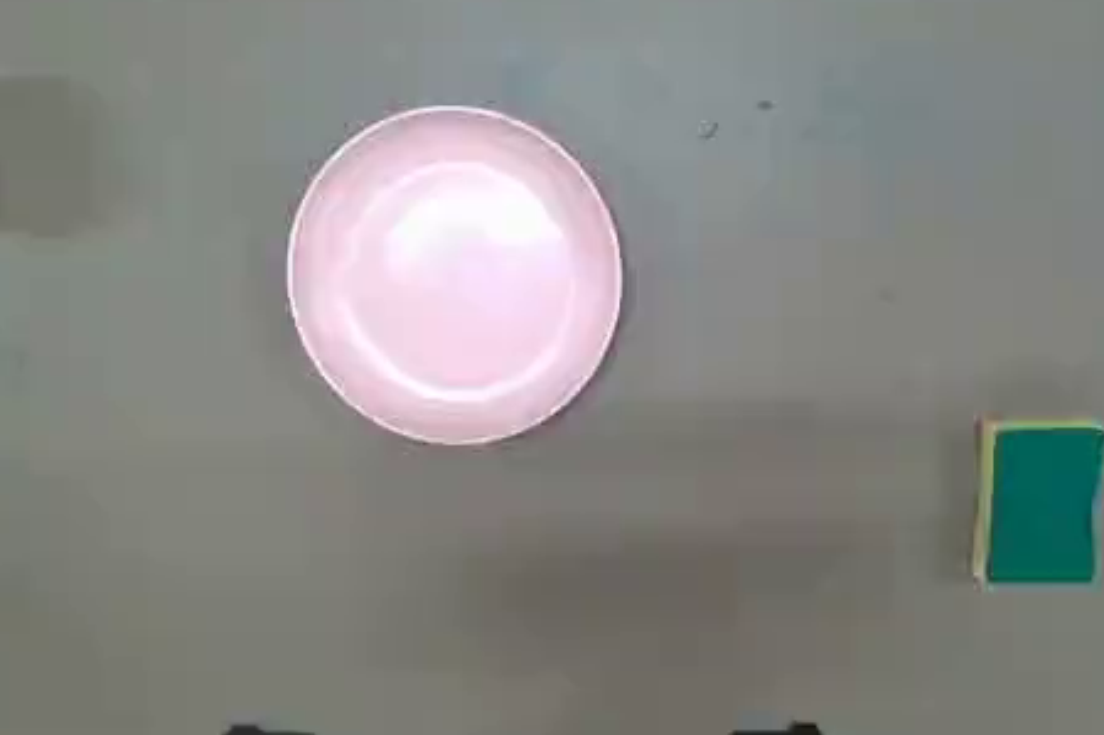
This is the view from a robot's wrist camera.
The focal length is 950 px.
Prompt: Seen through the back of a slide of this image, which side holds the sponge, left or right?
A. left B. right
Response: A

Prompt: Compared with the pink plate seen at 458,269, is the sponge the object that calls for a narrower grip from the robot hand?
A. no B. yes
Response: B

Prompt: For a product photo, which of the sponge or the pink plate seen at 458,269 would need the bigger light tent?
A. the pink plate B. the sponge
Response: A

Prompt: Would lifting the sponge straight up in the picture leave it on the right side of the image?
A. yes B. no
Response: A

